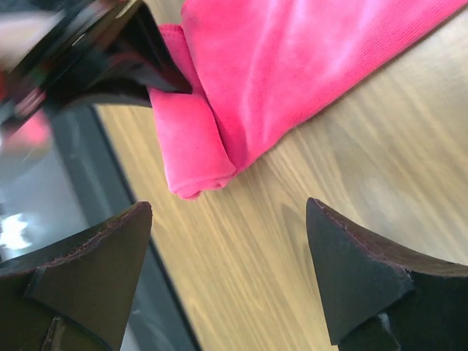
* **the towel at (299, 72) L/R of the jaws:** Right
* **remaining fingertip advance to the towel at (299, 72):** 110 millimeters
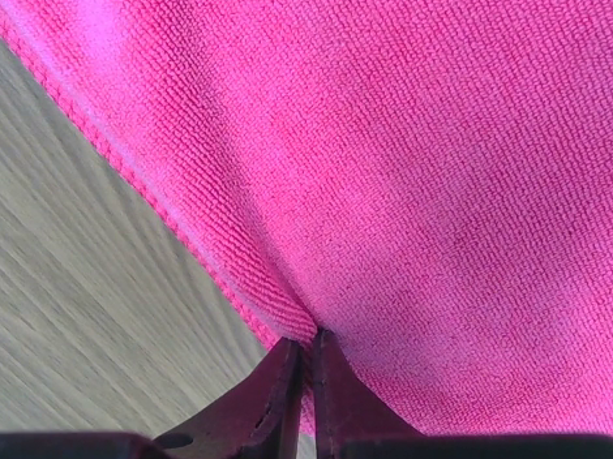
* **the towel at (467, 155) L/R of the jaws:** Right
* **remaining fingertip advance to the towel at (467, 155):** 9 millimeters
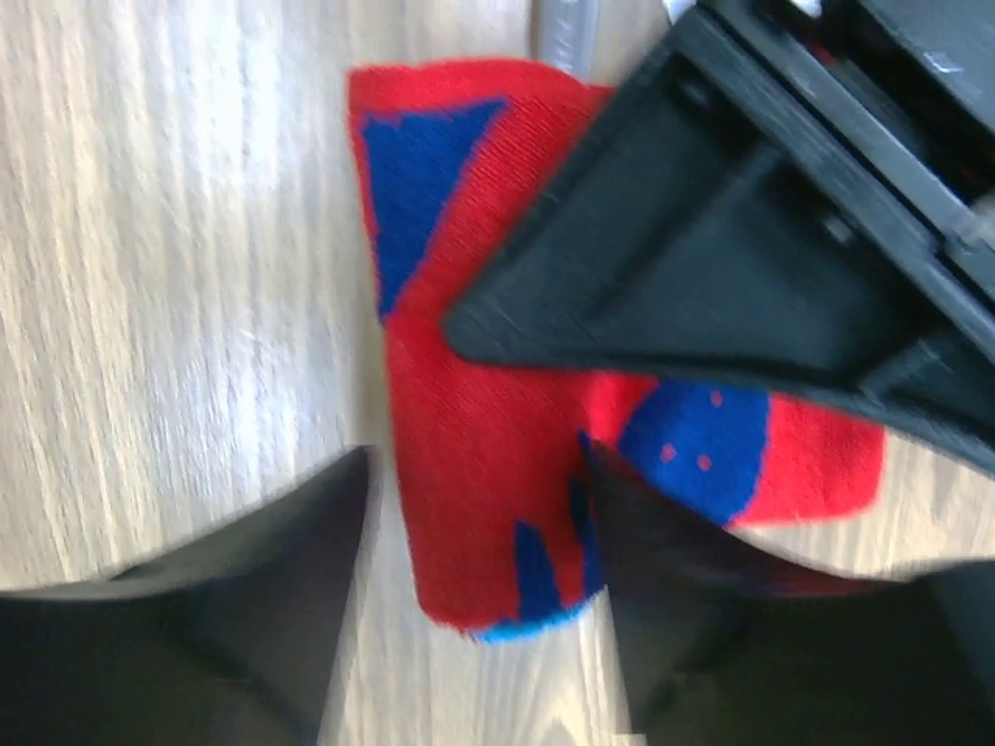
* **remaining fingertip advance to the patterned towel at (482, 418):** 7 millimeters
